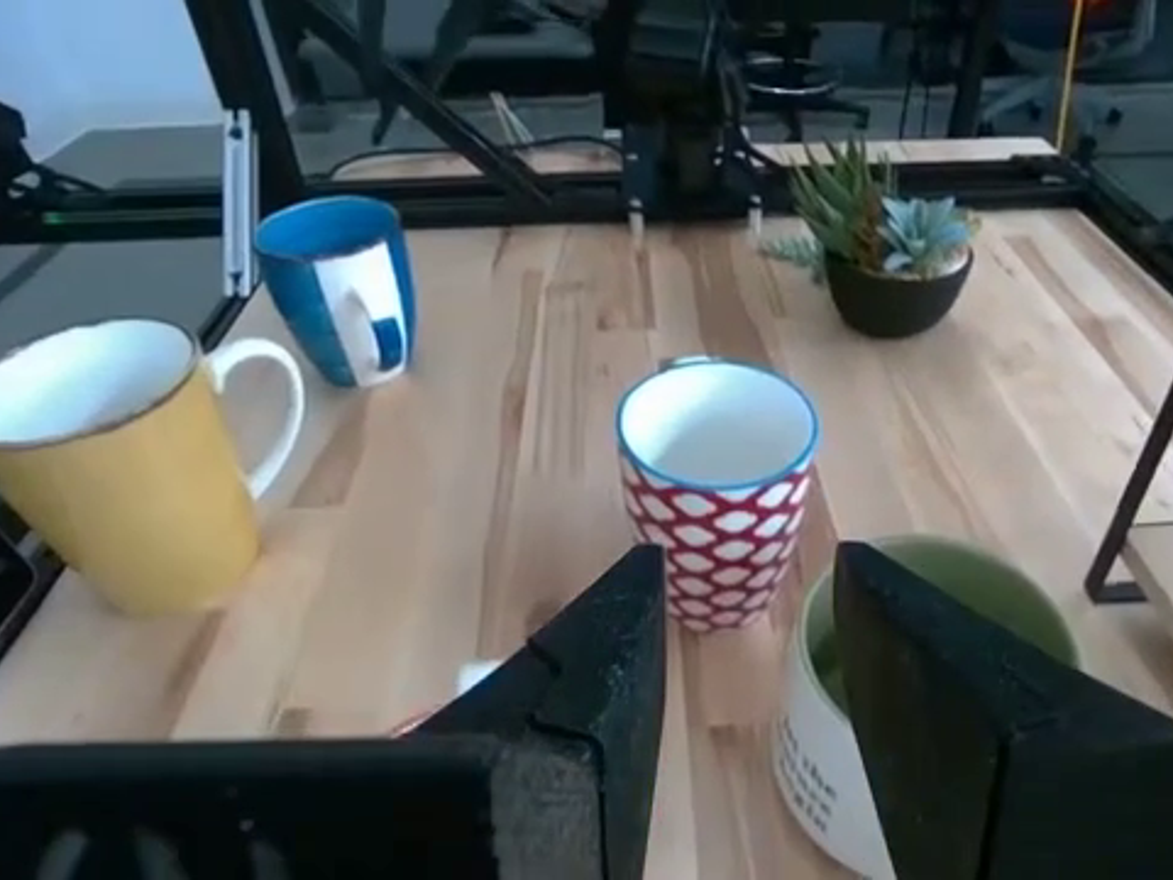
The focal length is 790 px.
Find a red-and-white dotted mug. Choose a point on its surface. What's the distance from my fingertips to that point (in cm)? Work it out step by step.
Where the fingertips would meet: at (757, 578), depth ≈ 10.9 cm
Red-and-white dotted mug: at (717, 490), depth ≈ 29.9 cm
Ahead = object depth - fingertip depth = 29.9 - 10.9 = 19.0 cm
Right of the fingertips ≈ 0.3 cm
Down from the fingertips ≈ -0.1 cm
Straight-line distance = √(ahead² + right² + down²) = √(19.0² + 0.3² + (-0.1)²) = 19.0 cm
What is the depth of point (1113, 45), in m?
3.07
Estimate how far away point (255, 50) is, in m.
0.60
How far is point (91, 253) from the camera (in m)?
0.68
